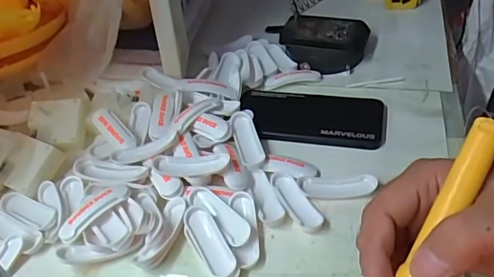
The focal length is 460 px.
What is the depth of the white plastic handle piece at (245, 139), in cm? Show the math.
Endpoints: (238, 111), (256, 167)
Physical span ~ 6.0 cm
Span in the image = sqrt((256 - 238)**2 + (167 - 111)**2) = 59 px
Distance = focal length * physical span / span in the image = 460 * 6.0 / 59 = 46.8 cm
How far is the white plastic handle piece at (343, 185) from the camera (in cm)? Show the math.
Endpoints: (300, 188), (378, 185)
Physical span ~ 7.1 cm
Span in the image = sqrt((378 - 300)**2 + (188 - 185)**2) = 78 px
Distance = focal length * physical span / span in the image = 460 * 7.1 / 78 = 41.9 cm
